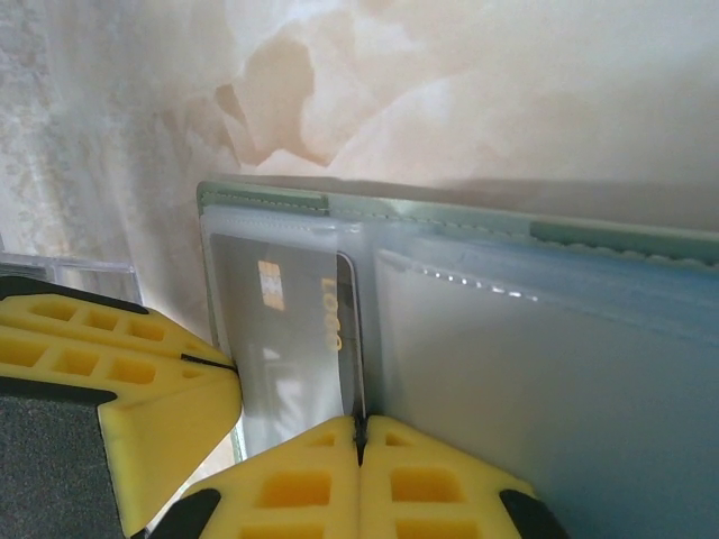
depth of the credit card at pixel 287,326: 111 mm.
the spot at 52,89 depth (from camera): 219 mm.
how much farther the spot at 142,480 is than the holder at pixel 449,219: 23 mm.
the spot at 493,485 distance from viewpoint: 65 mm.
